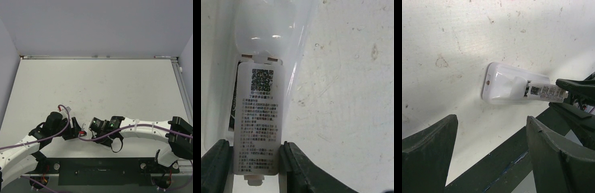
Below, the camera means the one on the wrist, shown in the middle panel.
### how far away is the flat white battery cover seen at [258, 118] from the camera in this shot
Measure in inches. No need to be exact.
5 in

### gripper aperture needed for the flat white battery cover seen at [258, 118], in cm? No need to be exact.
2 cm

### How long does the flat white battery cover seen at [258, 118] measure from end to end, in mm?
55 mm

